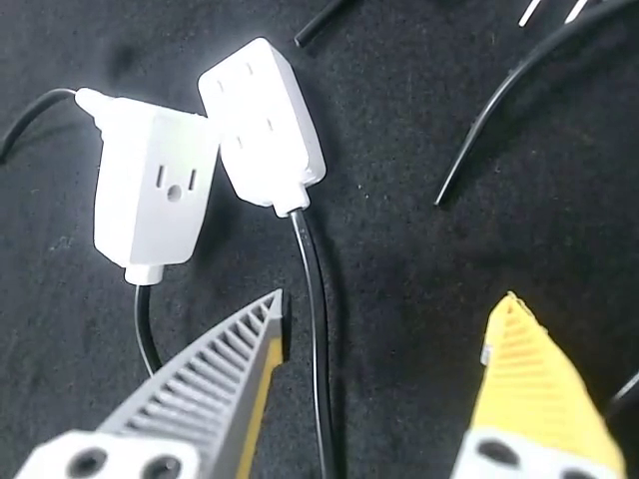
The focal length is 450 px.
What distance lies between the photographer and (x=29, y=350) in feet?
0.64

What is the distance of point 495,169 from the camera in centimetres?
13.6

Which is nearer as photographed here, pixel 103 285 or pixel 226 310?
pixel 226 310

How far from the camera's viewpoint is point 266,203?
150mm

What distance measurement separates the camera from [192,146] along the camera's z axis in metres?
0.15

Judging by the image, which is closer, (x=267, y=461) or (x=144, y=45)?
(x=267, y=461)

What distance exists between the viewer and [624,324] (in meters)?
0.12

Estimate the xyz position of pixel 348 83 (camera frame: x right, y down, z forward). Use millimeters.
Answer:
(14, -52, 158)

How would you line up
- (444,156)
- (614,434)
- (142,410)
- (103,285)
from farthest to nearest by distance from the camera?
(103,285) → (444,156) → (614,434) → (142,410)

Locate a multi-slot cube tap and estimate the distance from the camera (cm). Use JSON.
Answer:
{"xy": [262, 124], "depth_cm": 14.6}

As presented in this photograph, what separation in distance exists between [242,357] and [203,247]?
3.05 inches

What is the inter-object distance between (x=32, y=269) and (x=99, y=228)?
0.07 meters

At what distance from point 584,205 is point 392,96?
66 millimetres

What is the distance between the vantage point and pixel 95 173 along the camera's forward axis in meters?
0.20

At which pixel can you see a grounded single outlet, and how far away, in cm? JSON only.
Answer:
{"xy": [155, 195], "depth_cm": 14.7}

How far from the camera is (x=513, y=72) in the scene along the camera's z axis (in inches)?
5.30

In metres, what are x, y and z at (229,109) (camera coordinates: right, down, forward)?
(-0.027, -0.041, 0.151)

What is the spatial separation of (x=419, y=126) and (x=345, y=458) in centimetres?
10.7

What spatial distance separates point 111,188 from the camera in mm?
151
